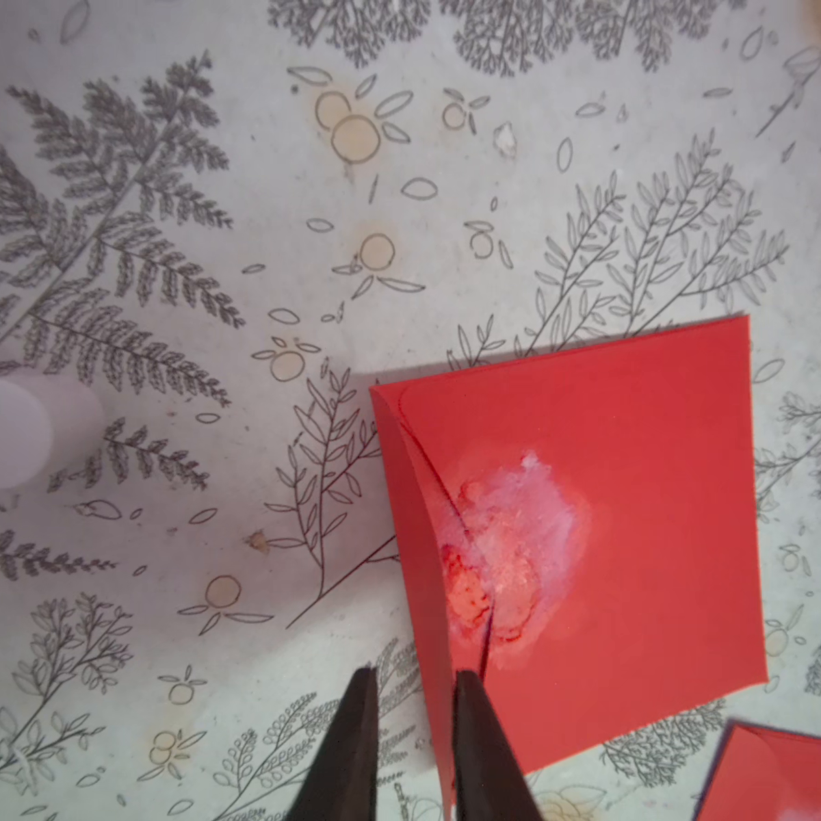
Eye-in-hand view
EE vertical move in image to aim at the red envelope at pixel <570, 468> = Up.
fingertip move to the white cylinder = Left 3.0 inches, up 2.0 inches, forward 0.5 inches.
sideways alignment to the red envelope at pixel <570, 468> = Right 1.5 inches.
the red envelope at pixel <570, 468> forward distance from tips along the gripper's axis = 1.6 inches.
